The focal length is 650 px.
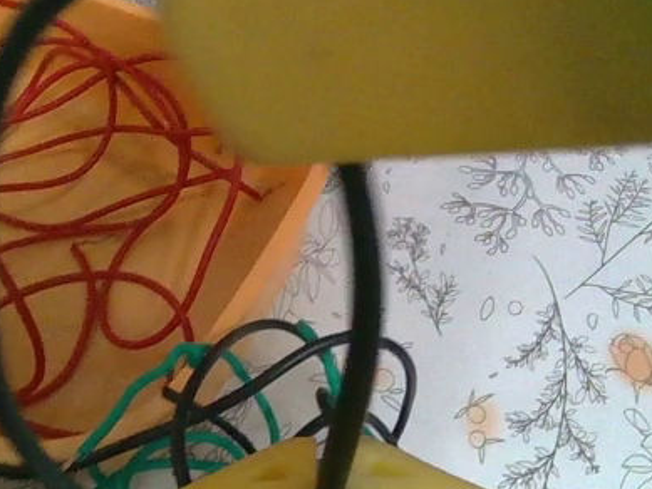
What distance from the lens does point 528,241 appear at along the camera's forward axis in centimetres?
27.8

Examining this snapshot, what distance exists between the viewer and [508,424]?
0.778 ft

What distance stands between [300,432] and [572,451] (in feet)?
0.32

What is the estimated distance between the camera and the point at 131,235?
270 millimetres

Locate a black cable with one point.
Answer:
[354, 319]

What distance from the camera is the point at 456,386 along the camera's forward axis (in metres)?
0.24

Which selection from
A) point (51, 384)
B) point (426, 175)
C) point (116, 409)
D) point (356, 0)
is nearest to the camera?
point (356, 0)

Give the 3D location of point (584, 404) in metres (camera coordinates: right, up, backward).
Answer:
(0.095, -0.059, -0.242)

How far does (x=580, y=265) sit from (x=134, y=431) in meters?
0.19

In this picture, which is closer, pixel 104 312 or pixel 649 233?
pixel 104 312

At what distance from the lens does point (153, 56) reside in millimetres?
265

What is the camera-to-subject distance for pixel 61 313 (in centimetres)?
25.4

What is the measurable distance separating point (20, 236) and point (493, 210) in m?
0.20

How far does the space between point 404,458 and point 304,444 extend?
0.01 meters

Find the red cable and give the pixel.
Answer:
(29,236)

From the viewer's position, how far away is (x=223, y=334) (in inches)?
7.30

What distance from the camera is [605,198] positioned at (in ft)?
0.95

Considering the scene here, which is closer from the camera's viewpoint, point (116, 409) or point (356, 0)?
point (356, 0)

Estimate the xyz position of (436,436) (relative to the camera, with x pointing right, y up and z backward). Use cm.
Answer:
(4.0, -6.9, -23.5)
